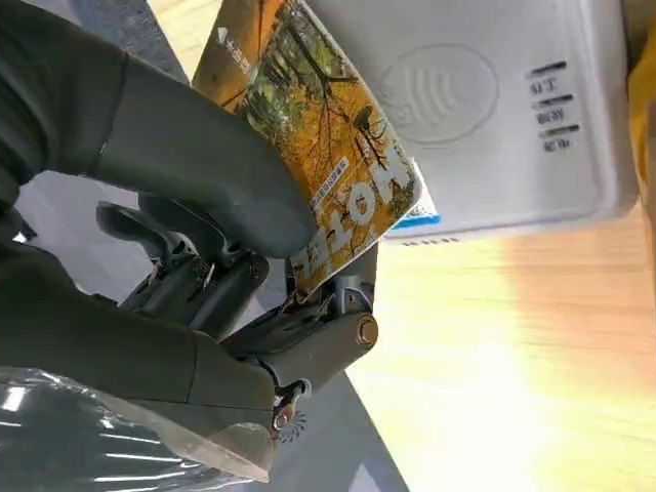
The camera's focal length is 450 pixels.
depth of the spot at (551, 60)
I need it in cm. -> 10.3 centimeters, roughly.
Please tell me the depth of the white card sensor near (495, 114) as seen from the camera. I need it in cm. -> Close to 11.6 centimeters.
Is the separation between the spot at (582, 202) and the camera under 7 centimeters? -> no
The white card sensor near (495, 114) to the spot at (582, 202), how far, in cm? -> About 3.5 centimeters, straight-line.
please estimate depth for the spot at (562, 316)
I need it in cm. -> Roughly 18.4 centimeters.
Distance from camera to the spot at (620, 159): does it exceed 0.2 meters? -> no
